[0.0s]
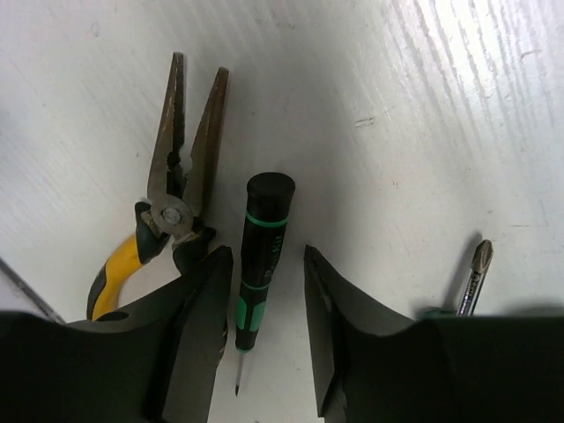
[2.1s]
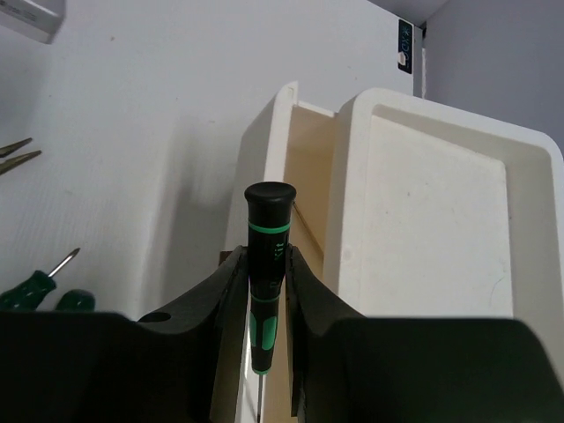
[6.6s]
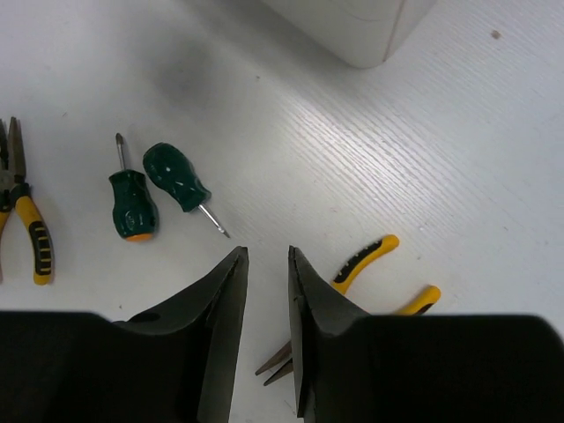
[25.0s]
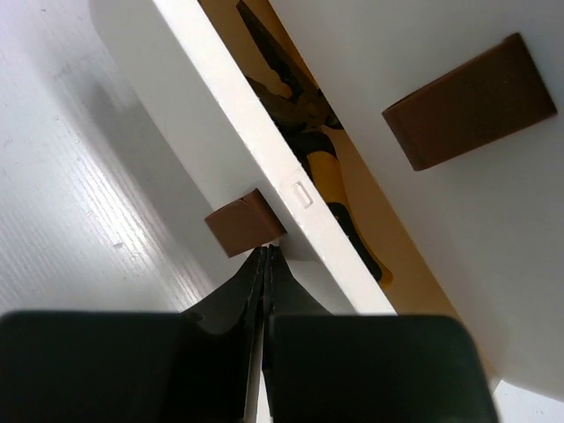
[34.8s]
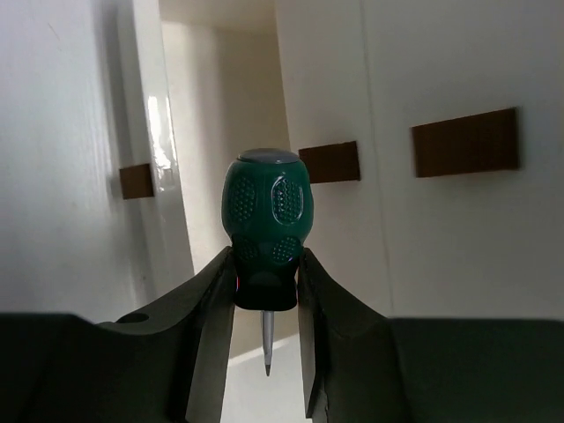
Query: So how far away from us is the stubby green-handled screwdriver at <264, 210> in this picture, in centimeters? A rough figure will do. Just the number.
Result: 12
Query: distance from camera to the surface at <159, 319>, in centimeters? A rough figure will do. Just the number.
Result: 7
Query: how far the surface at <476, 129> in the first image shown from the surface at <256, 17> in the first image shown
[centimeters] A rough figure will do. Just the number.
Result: 8
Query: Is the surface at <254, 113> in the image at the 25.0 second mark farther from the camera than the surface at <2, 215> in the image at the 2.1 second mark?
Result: no
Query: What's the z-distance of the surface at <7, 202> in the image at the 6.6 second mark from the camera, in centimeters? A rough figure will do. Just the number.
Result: 33
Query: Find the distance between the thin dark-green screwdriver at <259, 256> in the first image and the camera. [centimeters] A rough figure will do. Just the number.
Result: 13
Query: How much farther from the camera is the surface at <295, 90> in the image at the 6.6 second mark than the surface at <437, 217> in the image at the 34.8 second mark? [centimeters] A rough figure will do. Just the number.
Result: 14
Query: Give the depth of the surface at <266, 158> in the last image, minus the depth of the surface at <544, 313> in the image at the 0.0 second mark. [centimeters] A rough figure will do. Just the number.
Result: -2
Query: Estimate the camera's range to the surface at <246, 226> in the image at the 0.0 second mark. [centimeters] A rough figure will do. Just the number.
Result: 13
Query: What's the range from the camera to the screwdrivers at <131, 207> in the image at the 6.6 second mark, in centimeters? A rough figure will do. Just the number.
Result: 28
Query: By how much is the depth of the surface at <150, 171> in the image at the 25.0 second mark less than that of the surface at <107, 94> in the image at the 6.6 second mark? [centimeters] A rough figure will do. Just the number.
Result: 7
